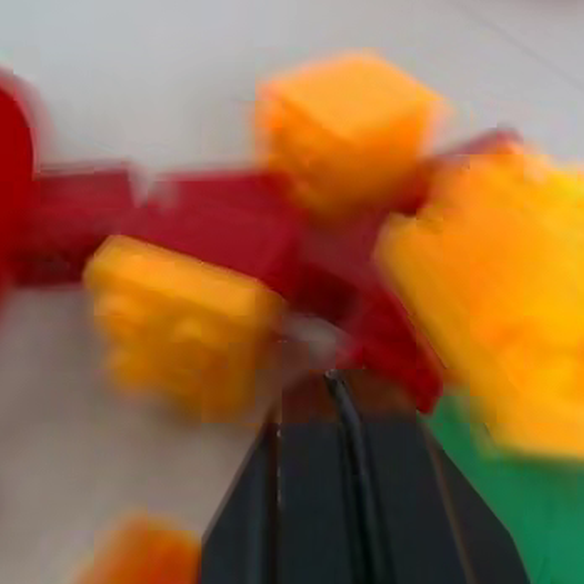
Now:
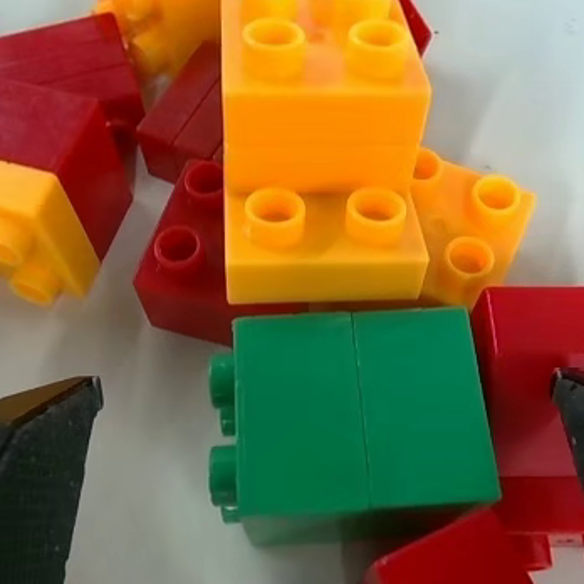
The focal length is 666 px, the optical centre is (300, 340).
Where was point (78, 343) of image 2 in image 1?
[234, 459]
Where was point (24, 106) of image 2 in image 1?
[225, 223]
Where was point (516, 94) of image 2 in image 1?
out of view
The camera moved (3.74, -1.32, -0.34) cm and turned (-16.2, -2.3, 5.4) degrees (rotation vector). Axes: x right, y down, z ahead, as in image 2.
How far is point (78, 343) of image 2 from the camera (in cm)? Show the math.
Same point in image 1: (234, 459)
Lens distortion: small
With the camera's turn undone = (234, 459) rotated by (16.2, 2.3, -5.4) degrees = (264, 274)
Shift in x = 264 - 78 = 186 px
Pixels from centre = 264 - 300 = -36 px
Depth = (focal length * move right - pixels from centre * move ahead) / shift = (666 * 3.74 - (-36) * (-0.34)) / 186 = (2490.84 - 12.24) / 186 = 2478.6 / 186 = 13.3 cm
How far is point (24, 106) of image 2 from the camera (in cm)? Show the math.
Same point in image 1: (225, 223)
Lens distortion: small
With the camera's turn undone = (225, 223) rotated by (16.2, 2.3, -5.4) degrees = (225, 21)
Shift in x = 225 - 24 = 201 px
Pixels from centre = 225 - 300 = -75 px
Depth = (focal length * move right - pixels from centre * move ahead) / shift = (666 * 3.74 - (-75) * (-0.34)) / 201 = (2490.84 - 25.5) / 201 = 2465.34 / 201 = 12.3 cm
